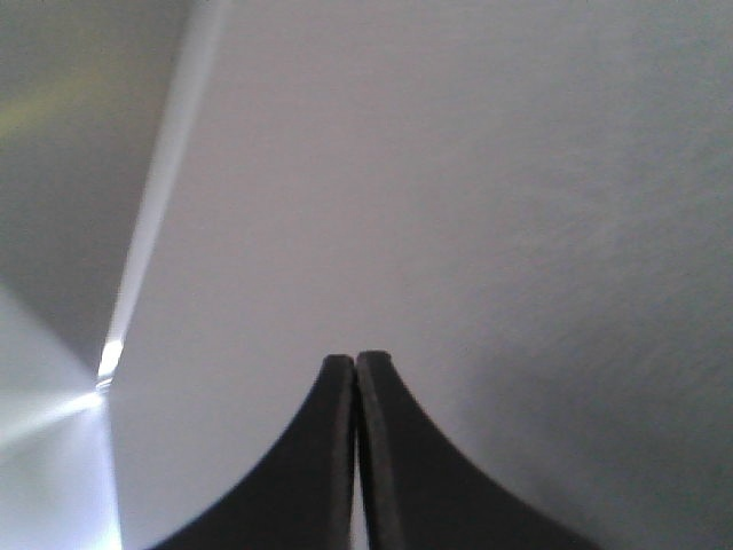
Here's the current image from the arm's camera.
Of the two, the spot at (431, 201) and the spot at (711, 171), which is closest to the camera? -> the spot at (711, 171)
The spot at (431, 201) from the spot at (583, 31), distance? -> approximately 2.6 inches
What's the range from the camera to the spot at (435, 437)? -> approximately 3.2 inches
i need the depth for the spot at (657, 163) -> approximately 4.3 inches
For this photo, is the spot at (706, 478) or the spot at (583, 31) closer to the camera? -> the spot at (706, 478)
